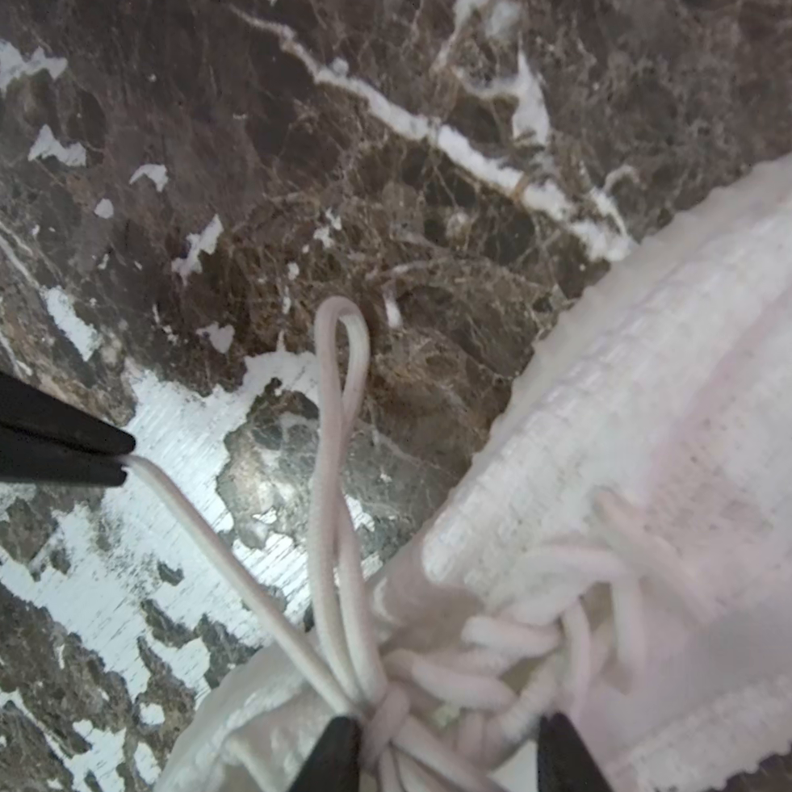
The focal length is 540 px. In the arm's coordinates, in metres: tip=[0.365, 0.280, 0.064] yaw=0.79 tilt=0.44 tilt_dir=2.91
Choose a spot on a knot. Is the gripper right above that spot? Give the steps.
Knot: at (391, 707)
Spot straight below the gripper: (445, 749)
Error right in the image ≈ -0.008 m
Error up in the image ≈ 0.007 m
Image right, in the arm's axes = (cos(yaw), sin(yaw)) = (cos(0.79), sin(0.79)) = (0.704, 0.710)
Image up, in the arm's axes = (-sin(yaw), cos(yaw)) = (-0.710, 0.704)
Move = error right × image right + error up × image up = -0.008 × (0.704, 0.710) + 0.007 × (-0.710, 0.704) = (-0.011, -0.001) m
Target = tip + move = (0.365, 0.280) + (-0.011, -0.001) = (0.354, 0.279) m
Length of the move = √((-0.011)² + (-0.001)²) = 0.011 m
Lined up (within 0.02 m)? 0.011 < 0.02, so yes
